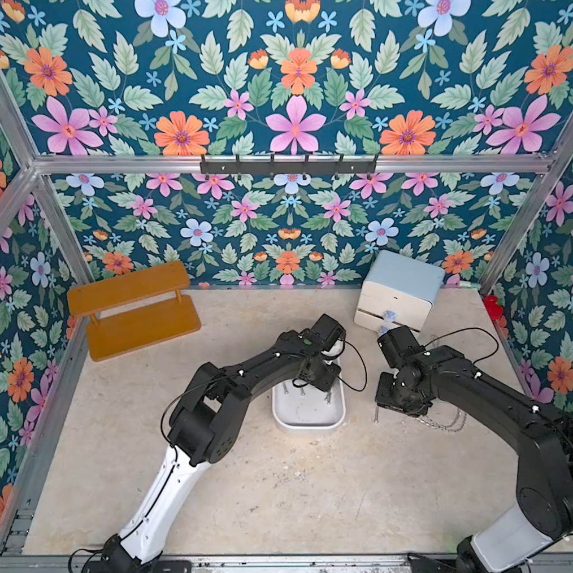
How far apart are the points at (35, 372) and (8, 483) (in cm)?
25.3
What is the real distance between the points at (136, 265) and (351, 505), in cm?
85.2
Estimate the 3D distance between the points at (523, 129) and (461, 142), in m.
0.13
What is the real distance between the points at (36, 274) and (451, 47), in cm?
101.9
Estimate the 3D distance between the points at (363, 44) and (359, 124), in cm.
15.4
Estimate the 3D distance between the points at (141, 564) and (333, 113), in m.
0.92
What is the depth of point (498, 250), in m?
1.15
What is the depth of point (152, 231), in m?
1.11
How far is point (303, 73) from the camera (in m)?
0.81
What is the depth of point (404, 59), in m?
0.80
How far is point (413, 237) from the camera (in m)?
1.13
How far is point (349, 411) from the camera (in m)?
0.97
